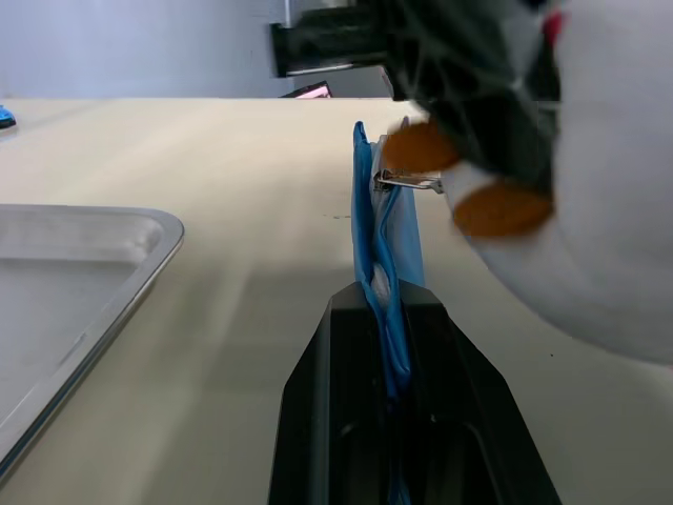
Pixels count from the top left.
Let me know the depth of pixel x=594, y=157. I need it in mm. 69 mm
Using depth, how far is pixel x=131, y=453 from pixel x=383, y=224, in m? 0.119 m
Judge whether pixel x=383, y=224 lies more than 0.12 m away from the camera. no
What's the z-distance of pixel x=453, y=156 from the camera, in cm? 8.6 cm
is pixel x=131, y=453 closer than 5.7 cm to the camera no
